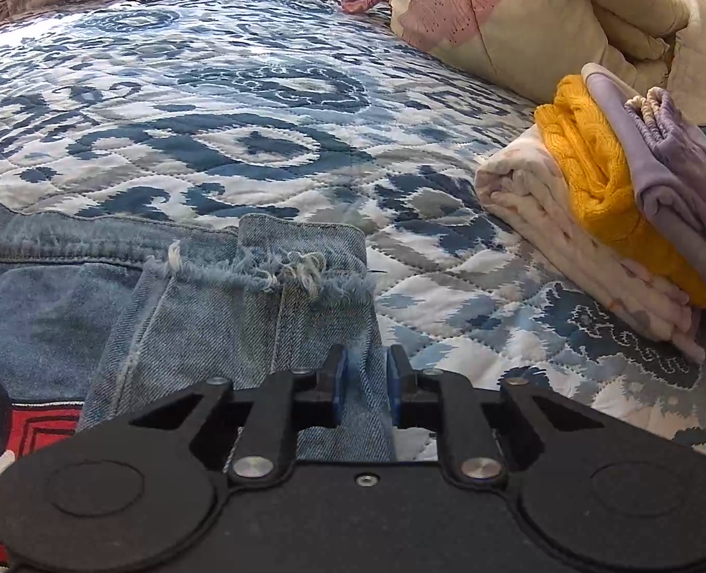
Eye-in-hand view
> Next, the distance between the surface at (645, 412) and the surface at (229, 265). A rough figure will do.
Close to 27 centimetres.
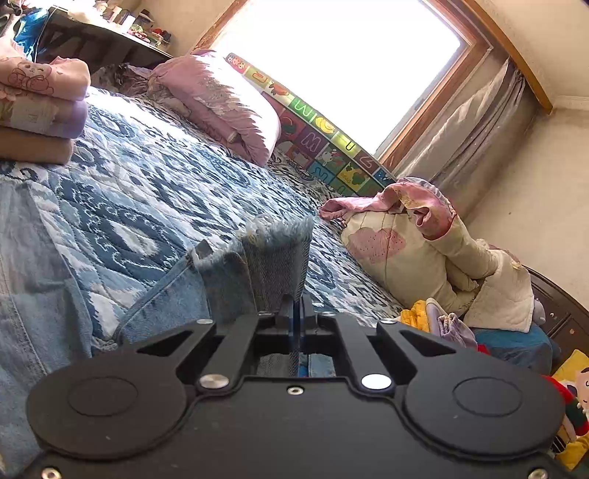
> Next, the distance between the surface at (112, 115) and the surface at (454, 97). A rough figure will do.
Close to 191 centimetres.
